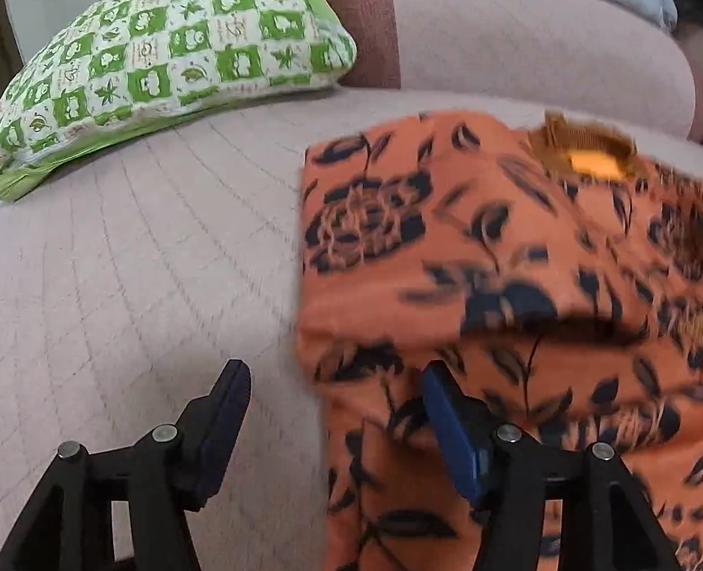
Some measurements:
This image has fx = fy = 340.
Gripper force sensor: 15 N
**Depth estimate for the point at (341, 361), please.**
136 mm

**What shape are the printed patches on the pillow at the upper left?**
The printed patches are roughly square, arranged like a checkerboard.

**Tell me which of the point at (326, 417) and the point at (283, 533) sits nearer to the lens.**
the point at (283, 533)

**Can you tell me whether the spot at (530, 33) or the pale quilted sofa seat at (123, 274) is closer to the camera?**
the pale quilted sofa seat

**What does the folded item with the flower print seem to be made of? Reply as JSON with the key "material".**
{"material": "fabric"}

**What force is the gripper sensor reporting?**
15 N

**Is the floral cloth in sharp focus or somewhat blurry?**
Somewhat blurry

